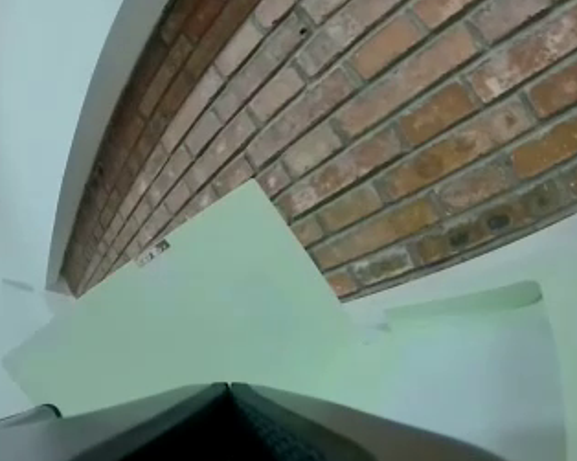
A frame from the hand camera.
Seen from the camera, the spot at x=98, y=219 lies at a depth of 92.0 cm.
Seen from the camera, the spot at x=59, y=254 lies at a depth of 113.1 cm.
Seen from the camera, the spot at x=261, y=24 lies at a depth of 42.4 cm.
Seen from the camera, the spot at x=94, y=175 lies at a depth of 82.6 cm.
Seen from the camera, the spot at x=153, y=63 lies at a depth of 54.6 cm.
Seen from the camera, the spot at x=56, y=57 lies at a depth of 47.9 cm.
